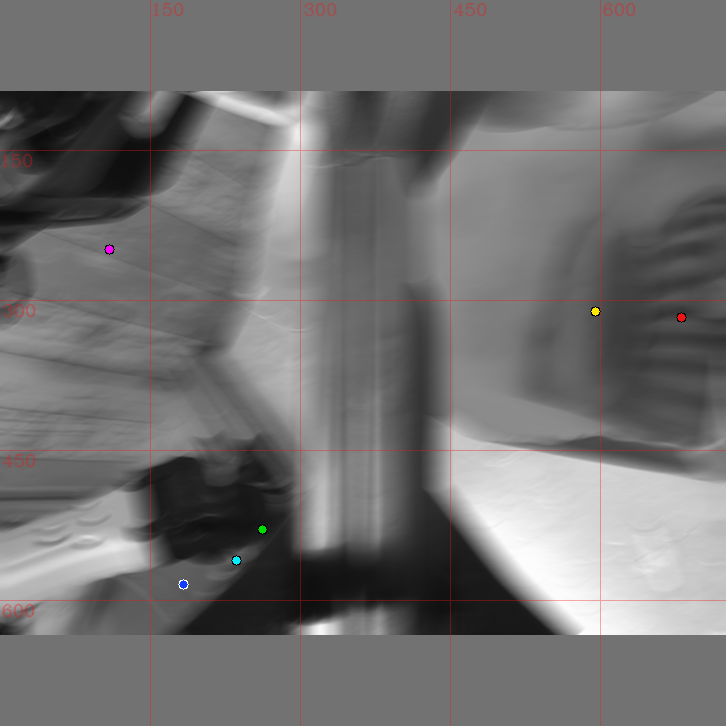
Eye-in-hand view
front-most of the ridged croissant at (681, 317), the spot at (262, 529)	the ridged croissant at (681, 317)
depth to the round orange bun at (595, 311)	10 in
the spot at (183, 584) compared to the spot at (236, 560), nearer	the spot at (236, 560)
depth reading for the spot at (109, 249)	22 in
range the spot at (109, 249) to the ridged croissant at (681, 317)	23 in
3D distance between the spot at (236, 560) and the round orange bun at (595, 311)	17 in
